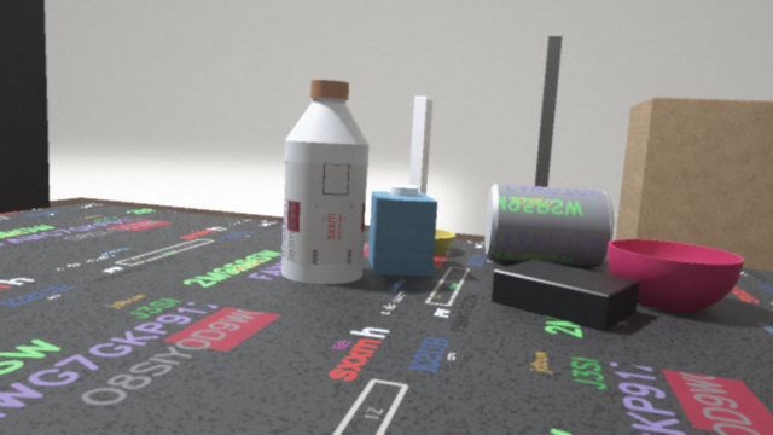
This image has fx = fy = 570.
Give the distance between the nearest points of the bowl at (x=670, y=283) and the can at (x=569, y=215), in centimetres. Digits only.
4
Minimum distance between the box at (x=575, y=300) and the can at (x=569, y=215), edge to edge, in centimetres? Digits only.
7
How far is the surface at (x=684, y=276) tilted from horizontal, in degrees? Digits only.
81
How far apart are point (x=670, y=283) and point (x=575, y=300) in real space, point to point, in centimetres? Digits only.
8
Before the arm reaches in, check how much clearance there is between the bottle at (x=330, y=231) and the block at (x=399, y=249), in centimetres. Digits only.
1
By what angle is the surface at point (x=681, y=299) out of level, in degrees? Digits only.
52
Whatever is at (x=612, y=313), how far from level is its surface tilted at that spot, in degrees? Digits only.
90
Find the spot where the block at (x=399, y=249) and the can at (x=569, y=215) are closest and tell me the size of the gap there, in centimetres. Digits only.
6
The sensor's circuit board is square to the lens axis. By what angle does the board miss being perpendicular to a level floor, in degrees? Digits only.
8
